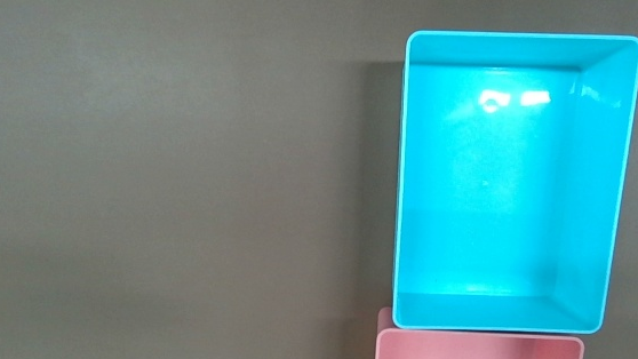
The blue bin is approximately 244mm in width.
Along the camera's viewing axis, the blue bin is 549mm out.
